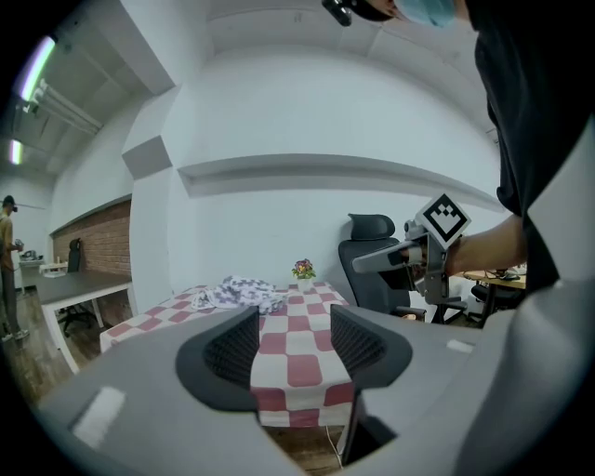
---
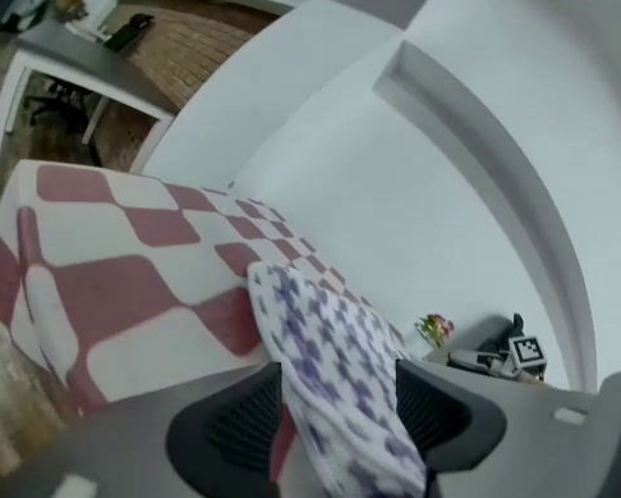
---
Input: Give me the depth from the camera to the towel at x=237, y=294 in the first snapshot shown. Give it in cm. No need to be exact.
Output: 51 centimetres.
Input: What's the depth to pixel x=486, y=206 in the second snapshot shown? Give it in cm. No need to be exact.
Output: Looks like 54 centimetres.
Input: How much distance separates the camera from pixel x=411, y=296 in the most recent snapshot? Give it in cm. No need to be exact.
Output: About 63 centimetres from the camera.
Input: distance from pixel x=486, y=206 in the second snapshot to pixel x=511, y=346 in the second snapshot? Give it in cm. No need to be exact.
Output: Best guess: 55 centimetres.
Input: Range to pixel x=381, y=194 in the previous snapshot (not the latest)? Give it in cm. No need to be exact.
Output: The camera is 88 centimetres from pixel x=381, y=194 in the previous snapshot (not the latest).
